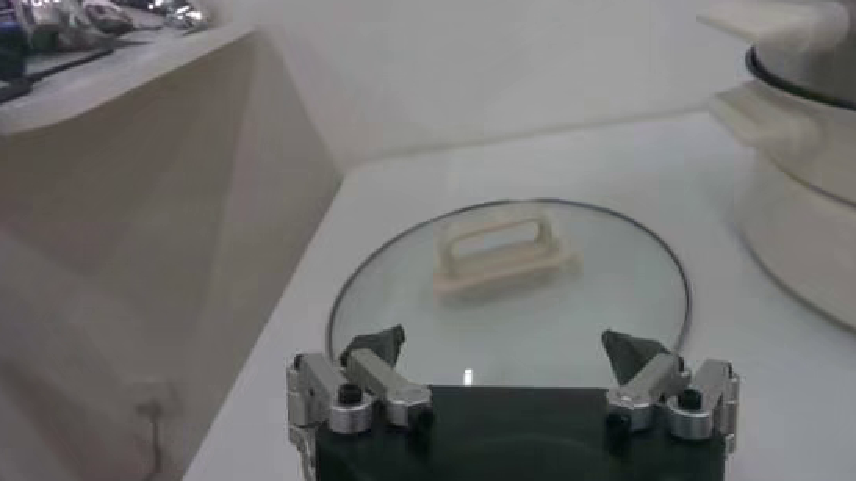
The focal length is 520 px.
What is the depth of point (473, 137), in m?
0.688
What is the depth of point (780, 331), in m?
0.338
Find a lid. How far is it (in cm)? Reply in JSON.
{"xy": [506, 281], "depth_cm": 42.7}
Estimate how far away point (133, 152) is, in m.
0.693
